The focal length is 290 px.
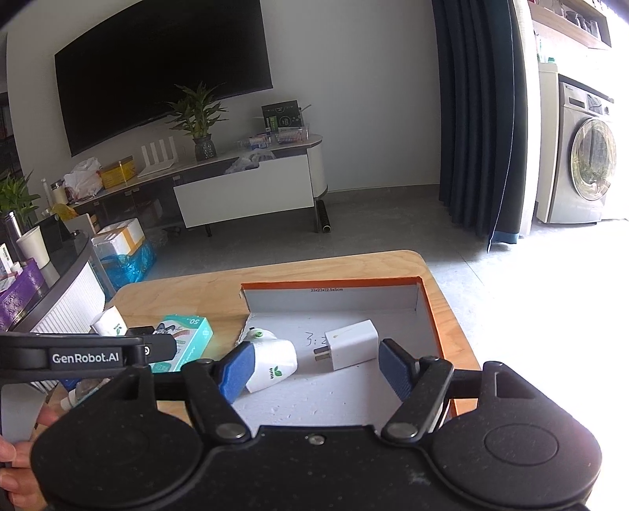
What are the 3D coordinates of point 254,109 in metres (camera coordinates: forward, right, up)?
(1.333, -0.322, 0.872)

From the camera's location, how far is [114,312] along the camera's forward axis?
0.345 m

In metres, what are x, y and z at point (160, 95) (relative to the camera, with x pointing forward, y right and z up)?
(1.179, -0.829, 0.962)

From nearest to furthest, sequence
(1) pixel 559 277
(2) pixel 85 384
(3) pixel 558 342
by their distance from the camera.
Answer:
(2) pixel 85 384 → (3) pixel 558 342 → (1) pixel 559 277

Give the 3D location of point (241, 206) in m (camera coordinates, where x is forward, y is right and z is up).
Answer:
(1.195, -0.314, 0.295)

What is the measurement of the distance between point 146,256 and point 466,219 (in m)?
1.566

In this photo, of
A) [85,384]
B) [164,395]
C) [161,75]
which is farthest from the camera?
[161,75]

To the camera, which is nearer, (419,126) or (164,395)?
(164,395)

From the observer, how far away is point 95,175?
4.116 ft

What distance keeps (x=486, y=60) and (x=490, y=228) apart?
693mm

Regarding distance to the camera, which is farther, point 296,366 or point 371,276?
point 371,276

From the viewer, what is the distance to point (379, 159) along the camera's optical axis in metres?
1.520

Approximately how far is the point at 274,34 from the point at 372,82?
569mm

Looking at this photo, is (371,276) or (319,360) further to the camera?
(371,276)

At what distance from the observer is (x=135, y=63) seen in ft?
3.408

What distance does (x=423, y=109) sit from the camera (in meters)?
1.323

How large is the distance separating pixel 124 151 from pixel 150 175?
359mm

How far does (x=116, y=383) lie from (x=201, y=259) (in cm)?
137.2

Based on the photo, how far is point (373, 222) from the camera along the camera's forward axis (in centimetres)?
141.9

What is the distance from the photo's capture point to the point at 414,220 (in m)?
1.391

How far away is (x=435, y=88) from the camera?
48.83 inches

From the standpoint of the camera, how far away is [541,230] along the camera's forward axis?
1.192 meters

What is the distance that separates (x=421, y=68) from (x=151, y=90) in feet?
4.715
